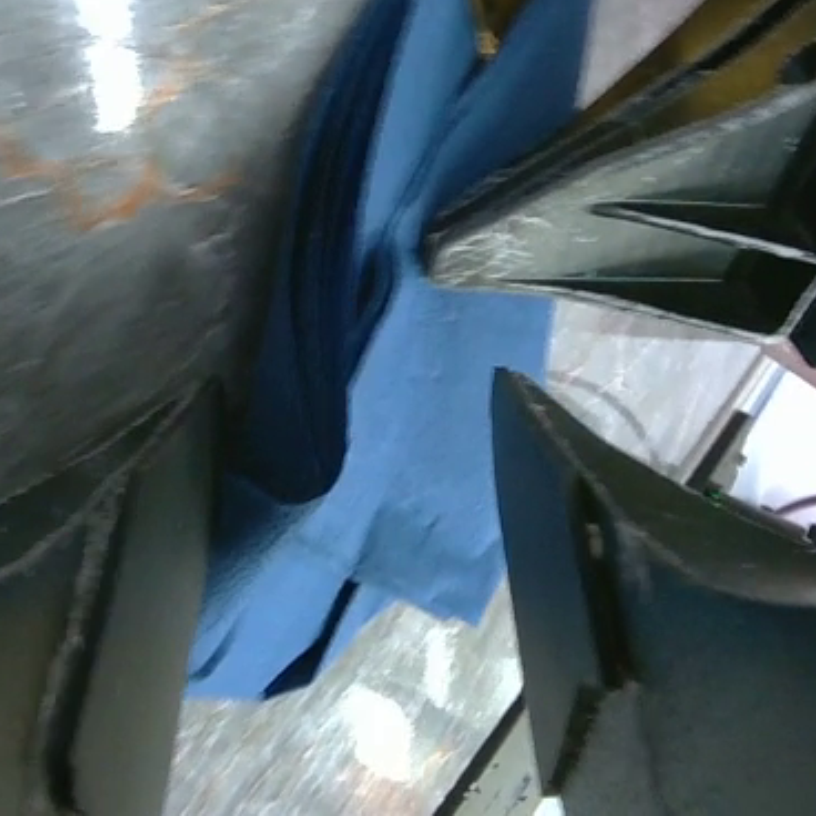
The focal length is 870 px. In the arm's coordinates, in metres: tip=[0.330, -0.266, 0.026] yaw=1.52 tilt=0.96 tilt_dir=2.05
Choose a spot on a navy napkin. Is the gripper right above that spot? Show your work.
Navy napkin: pixel (360, 493)
Spot straight below the gripper: (284, 366)
Gap right in the image ≈ 0.021 m
Gap up in the image ≈ -0.043 m
Image right, in the arm's axes = (cos(yaw), sin(yaw)) = (cos(1.52), sin(1.52)) = (0.051, 0.999)
Image up, in the arm's axes = (-sin(yaw), cos(yaw)) = (-0.999, 0.051)
Move = gap right * image right + gap up * image up = 0.021 * (0.051, 0.999) + (-0.043) * (-0.999, 0.051) = (0.044, 0.019) m
Goal = tip + move = (0.330, -0.266) + (0.044, 0.019) = (0.374, -0.247) m
Distance to move = sqrt(0.044^2 + 0.019^2) = 0.048 m
Lined up (within 0.02 m)? 0.048 >= 0.02, so no
